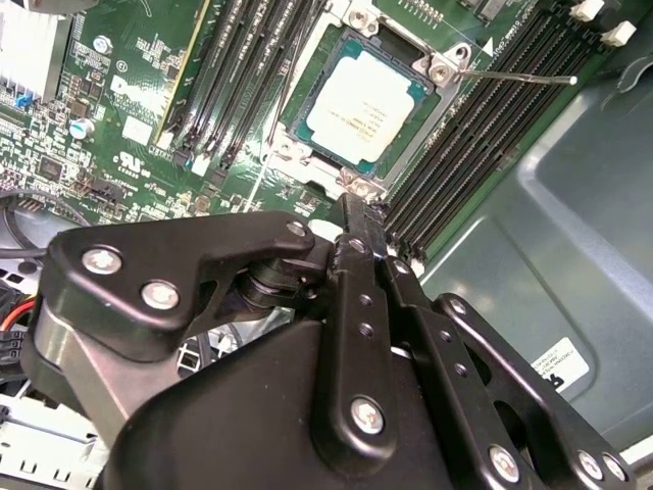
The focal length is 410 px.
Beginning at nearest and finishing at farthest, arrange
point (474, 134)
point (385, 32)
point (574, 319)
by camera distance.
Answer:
point (574, 319) → point (385, 32) → point (474, 134)

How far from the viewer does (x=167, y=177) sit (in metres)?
0.226

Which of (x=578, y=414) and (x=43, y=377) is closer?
(x=43, y=377)

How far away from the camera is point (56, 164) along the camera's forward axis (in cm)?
22.1

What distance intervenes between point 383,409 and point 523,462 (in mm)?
27

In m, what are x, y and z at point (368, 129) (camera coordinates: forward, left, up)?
(0.202, -0.022, 0.057)

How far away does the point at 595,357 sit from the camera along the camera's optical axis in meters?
0.139

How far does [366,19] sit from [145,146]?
0.130 m

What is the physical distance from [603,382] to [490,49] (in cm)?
15.0

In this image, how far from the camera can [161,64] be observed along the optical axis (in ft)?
0.636

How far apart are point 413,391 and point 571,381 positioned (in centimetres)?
9.4

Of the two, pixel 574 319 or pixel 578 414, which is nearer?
pixel 578 414

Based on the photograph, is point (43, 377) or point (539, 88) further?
point (539, 88)

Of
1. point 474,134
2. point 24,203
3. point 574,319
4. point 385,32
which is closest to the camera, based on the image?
point 574,319

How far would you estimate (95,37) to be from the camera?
0.187 metres

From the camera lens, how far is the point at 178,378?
0.224 ft

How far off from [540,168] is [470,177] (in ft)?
0.114

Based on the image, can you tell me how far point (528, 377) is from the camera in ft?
0.331

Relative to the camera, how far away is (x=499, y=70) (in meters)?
0.195

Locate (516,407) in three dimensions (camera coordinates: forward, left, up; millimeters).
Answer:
(98, -47, -40)

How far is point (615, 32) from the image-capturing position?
0.171 m

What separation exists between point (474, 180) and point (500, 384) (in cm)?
14.5

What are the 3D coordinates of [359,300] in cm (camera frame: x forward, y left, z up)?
(9.3, -0.8, -1.3)
